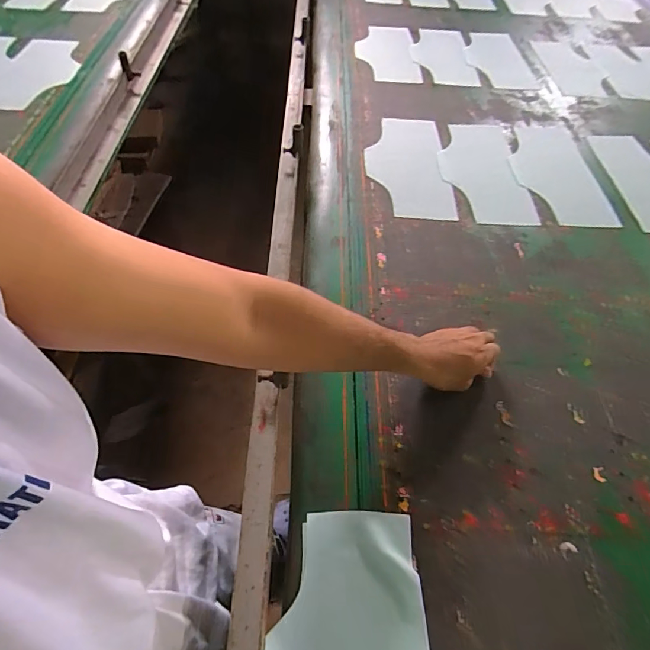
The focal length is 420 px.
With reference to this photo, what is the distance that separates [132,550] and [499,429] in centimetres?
44.4

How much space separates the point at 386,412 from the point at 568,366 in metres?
0.28

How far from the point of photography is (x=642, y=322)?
2.148ft

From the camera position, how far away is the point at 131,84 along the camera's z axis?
0.95m

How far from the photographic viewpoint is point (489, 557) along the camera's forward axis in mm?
463

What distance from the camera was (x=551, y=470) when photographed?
0.52 metres

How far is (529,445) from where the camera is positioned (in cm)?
53.8

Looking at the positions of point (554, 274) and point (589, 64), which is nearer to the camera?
point (554, 274)

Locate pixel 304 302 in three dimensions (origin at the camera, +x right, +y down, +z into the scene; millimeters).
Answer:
(-20, -22, 408)

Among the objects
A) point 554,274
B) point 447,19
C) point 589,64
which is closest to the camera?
point 554,274

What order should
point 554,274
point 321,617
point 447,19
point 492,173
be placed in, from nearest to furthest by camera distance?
point 321,617, point 554,274, point 492,173, point 447,19

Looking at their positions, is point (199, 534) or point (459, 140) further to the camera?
point (459, 140)

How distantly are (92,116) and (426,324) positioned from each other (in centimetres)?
82.7

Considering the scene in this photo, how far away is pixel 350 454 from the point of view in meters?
0.52

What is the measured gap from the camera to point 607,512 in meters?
0.49

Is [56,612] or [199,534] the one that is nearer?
[56,612]

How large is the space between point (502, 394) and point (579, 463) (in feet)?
0.40

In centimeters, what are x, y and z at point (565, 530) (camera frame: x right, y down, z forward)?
(27.9, 23.8, 48.2)

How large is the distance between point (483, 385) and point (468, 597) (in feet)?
0.83

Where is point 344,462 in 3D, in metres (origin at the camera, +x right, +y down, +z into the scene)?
(0.024, 0.171, 0.517)

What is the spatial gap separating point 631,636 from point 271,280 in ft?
1.70

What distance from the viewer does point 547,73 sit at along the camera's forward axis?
1.06 metres

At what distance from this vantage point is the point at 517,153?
87.7cm
